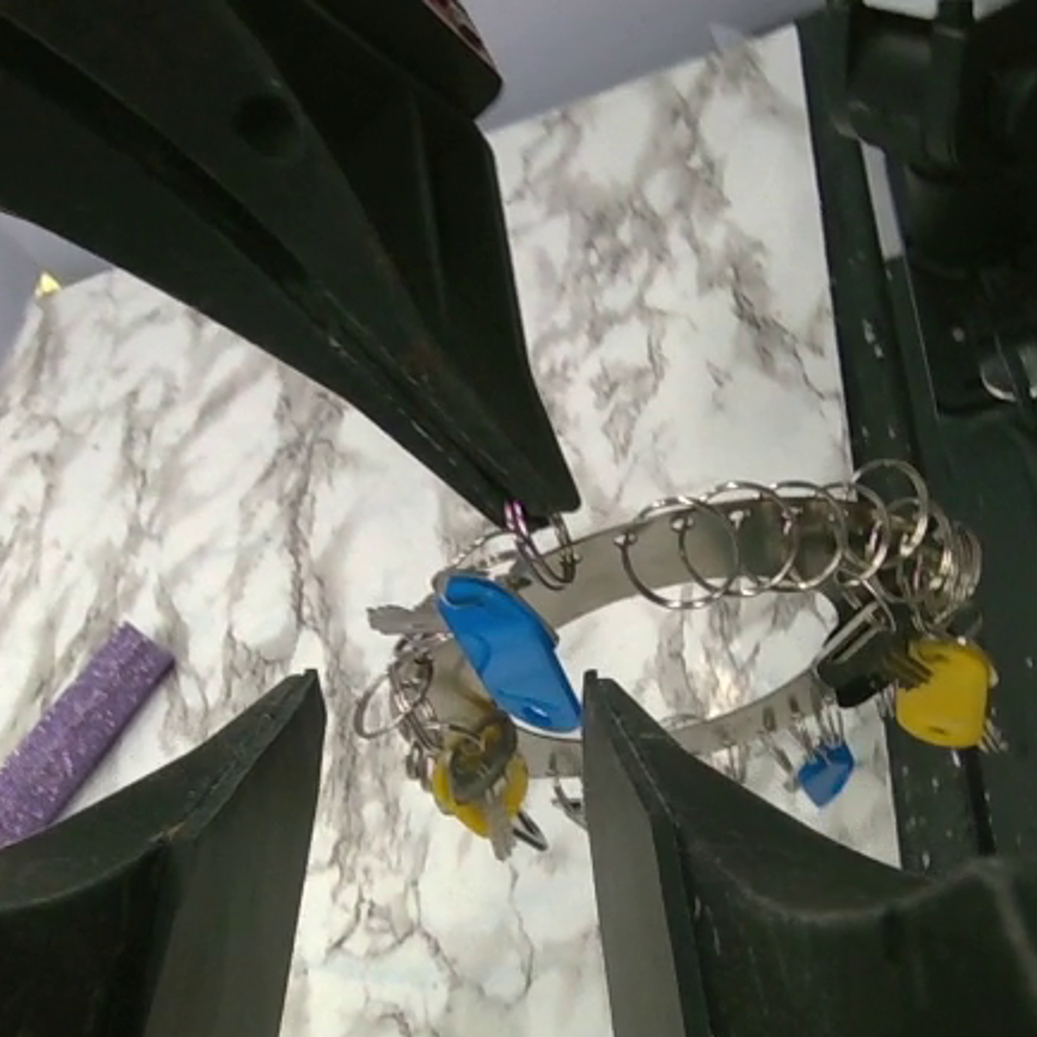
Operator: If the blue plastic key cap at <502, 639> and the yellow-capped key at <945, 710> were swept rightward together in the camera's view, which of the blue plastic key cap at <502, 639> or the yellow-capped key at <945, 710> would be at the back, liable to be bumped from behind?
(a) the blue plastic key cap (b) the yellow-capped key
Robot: (a) the blue plastic key cap
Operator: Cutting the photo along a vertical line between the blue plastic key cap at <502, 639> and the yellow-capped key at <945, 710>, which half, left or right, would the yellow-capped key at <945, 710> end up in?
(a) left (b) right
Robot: (b) right
